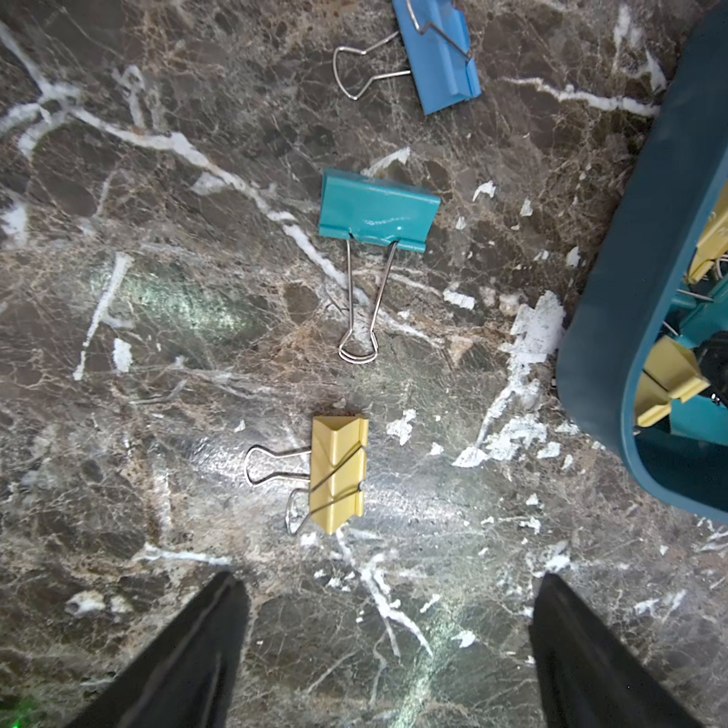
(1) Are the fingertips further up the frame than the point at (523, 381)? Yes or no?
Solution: No.
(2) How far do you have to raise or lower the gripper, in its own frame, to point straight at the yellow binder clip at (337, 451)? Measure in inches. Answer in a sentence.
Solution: The gripper's vertical error to the yellow binder clip at (337, 451), expressed in its own frame, is 1.2in down.
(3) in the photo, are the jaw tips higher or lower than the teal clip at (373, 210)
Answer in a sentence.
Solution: The jaw tips are lower in the photo.
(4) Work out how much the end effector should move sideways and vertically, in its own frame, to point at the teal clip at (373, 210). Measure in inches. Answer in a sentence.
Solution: The sideways and vertical offset from the gripper's axis to the teal clip at (373, 210) is 0.2in left and 2.5in up.
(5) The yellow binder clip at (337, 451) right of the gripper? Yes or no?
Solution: no
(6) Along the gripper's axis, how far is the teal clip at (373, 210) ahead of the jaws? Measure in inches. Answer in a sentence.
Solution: The forward distance from the fingertips along the approach axis to the teal clip at (373, 210) is 4.9in.
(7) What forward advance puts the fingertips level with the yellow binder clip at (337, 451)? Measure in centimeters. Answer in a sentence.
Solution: In the pointing direction, the distance still to close between the jaws and the yellow binder clip at (337, 451) is 8.9cm.
